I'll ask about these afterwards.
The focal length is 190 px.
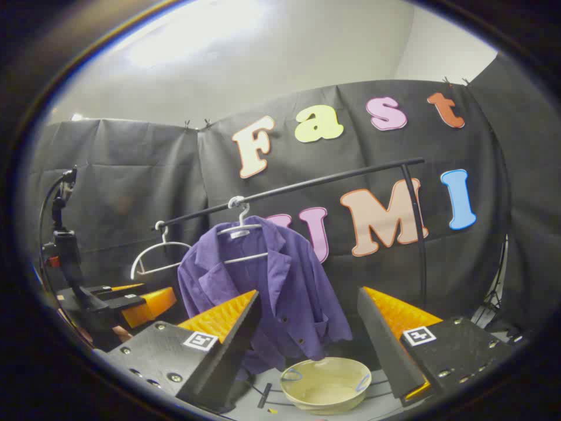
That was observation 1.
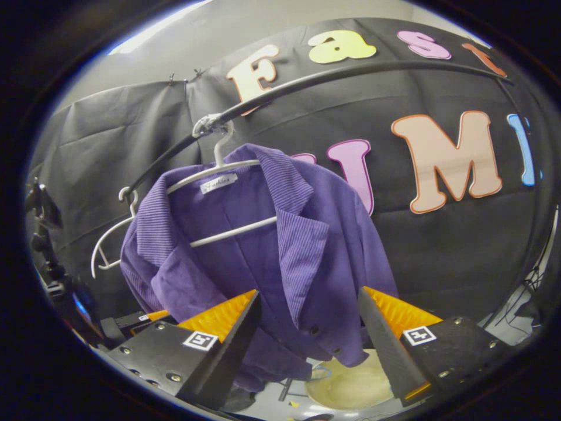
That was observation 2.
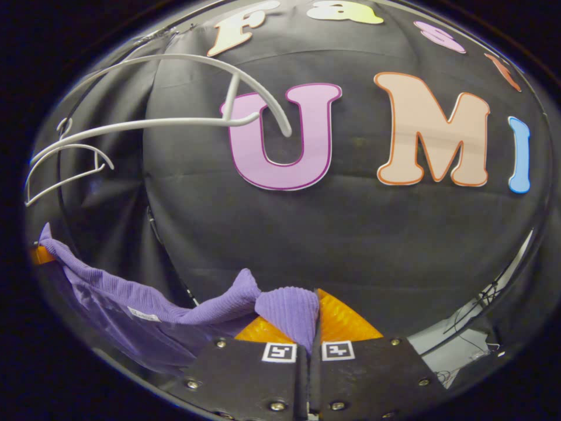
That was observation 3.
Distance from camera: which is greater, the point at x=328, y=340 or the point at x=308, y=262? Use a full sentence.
Comparing how far the point at x=328, y=340 and the point at x=308, y=262 are from the camera, the farther is the point at x=308, y=262.
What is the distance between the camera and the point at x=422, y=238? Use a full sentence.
The z-distance from the camera to the point at x=422, y=238 is 37 centimeters.
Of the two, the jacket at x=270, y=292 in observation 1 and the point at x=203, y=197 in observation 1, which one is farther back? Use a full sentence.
Between the jacket at x=270, y=292 in observation 1 and the point at x=203, y=197 in observation 1, the one lying at greater depth is the point at x=203, y=197 in observation 1.
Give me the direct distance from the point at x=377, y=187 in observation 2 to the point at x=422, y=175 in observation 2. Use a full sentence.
The real-world distance between the point at x=377, y=187 in observation 2 and the point at x=422, y=175 in observation 2 is approximately 14 centimeters.
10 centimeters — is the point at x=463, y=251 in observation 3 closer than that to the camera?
No.
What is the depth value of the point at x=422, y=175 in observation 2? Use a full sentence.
The distance from the camera to the point at x=422, y=175 in observation 2 is 38 centimeters.
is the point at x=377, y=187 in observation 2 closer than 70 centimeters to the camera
Yes.
